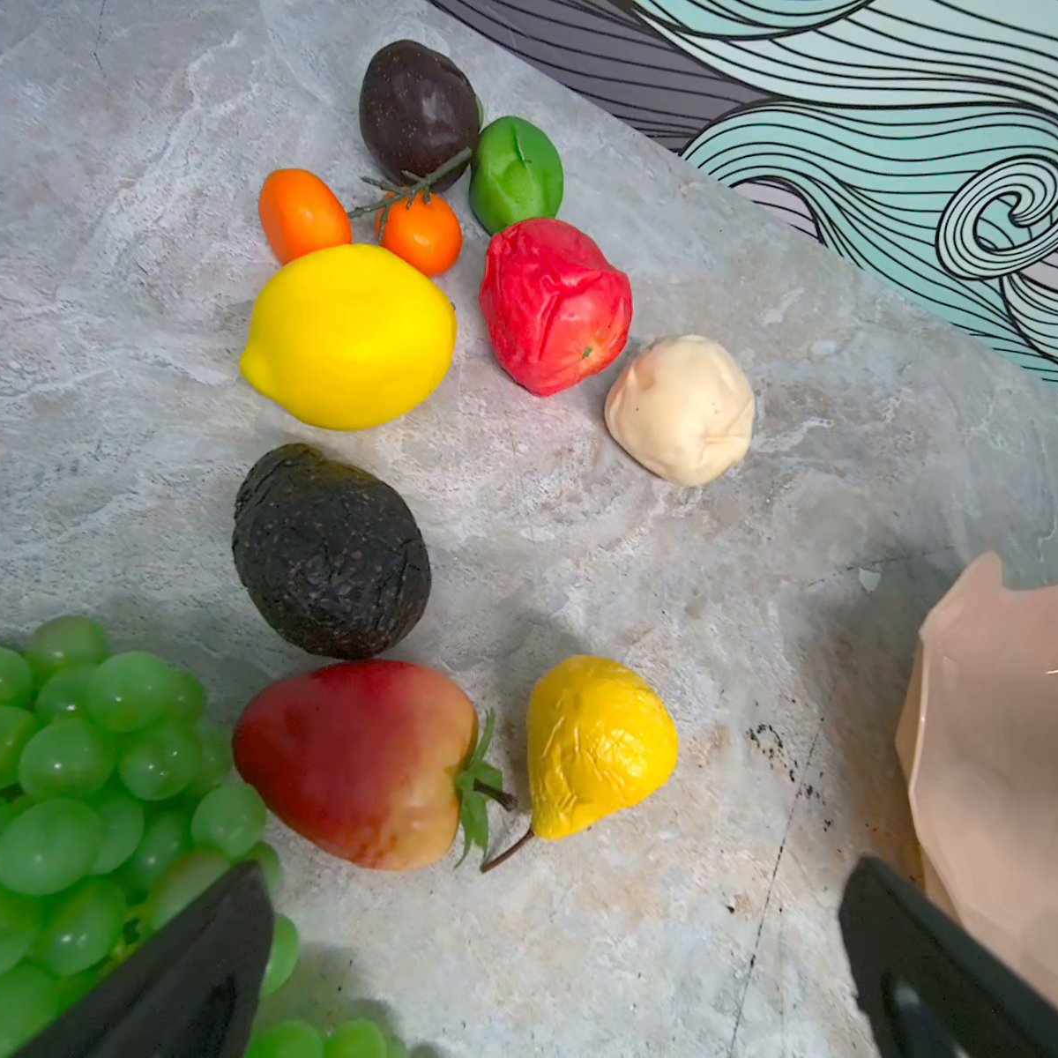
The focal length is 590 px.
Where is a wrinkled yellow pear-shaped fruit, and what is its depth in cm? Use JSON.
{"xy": [600, 729], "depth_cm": 19.8}
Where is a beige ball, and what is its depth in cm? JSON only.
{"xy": [677, 406], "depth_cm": 27.4}
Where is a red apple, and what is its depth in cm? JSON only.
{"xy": [353, 740], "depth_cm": 17.1}
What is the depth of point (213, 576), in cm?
21.6
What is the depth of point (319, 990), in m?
0.181
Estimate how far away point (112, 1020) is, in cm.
6.3
